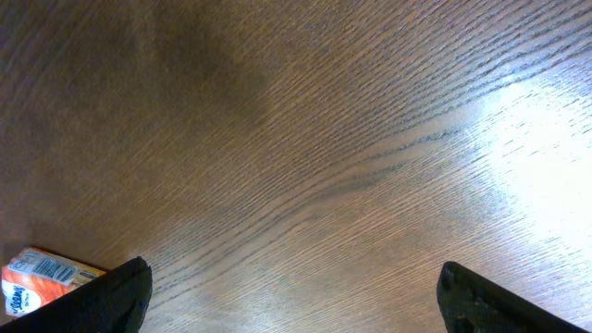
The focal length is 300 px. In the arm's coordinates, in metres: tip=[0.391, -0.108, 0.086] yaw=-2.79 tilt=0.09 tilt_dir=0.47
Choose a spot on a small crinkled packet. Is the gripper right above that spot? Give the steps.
Small crinkled packet: at (42, 276)
Spot straight below the gripper: (308, 159)
Offset right in the picture ≈ -0.191 m
Offset up in the picture ≈ -0.095 m
Picture right, in the arm's axes = (cos(yaw), sin(yaw)) = (cos(-2.79), sin(-2.79)) = (-0.939, -0.344)
Picture up, in the arm's axes = (-sin(yaw), cos(yaw)) = (0.344, -0.939)
Move = offset right * picture right + offset up * picture up = -0.191 * (-0.939, -0.344) + (-0.095) * (0.344, -0.939) = (0.147, 0.155) m
Goal = tip + move = (0.391, -0.108) + (0.147, 0.155) = (0.538, 0.047) m
Length of the move = sqrt(0.147^2 + 0.155^2) = 0.214 m
Lined up (within 0.02 m)? 0.214 >= 0.02, so no
